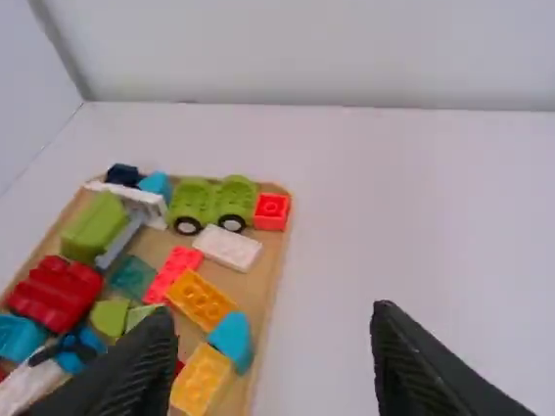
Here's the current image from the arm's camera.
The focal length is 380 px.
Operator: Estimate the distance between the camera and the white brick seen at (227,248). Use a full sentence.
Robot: The white brick seen at (227,248) has a depth from the camera of 37.8cm.
